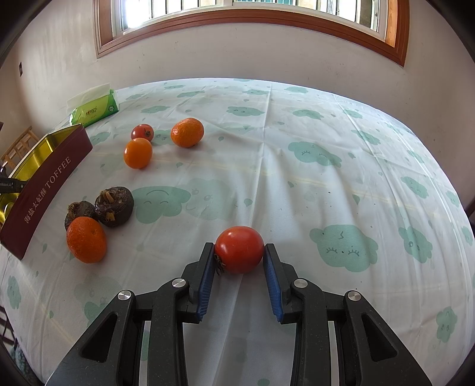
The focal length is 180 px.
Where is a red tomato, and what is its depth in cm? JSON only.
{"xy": [240, 246], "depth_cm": 10.6}
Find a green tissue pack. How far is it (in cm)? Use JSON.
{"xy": [96, 98], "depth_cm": 28.3}
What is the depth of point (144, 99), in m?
0.376
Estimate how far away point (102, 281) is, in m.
0.106
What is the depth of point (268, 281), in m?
0.099
